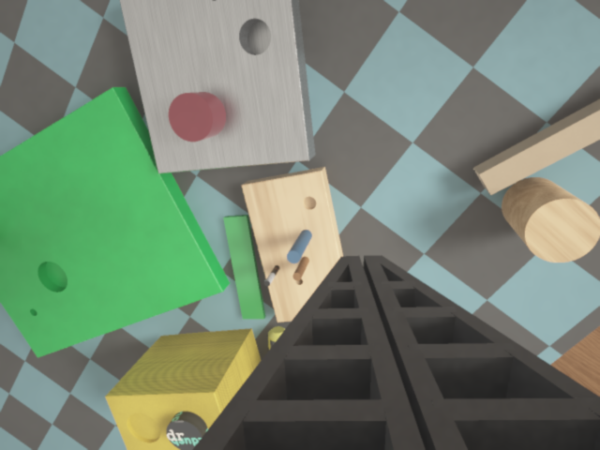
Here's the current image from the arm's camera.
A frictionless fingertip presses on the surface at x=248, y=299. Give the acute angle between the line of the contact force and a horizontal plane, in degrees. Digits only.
90
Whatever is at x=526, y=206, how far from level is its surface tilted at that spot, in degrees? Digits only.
90
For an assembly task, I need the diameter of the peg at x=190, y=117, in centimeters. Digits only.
2.7
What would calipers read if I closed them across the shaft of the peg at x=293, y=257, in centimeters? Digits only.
0.8
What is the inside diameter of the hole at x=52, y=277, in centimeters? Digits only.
2.7
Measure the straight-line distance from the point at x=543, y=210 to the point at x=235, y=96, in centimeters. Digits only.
17.4
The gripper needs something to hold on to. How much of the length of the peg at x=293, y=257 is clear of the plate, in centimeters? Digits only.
3.7
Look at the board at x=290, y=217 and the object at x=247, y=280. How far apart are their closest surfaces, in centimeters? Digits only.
0.6
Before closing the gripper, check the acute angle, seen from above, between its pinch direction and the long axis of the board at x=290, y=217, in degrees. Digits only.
79
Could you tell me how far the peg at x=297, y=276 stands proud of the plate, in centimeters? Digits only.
2.5
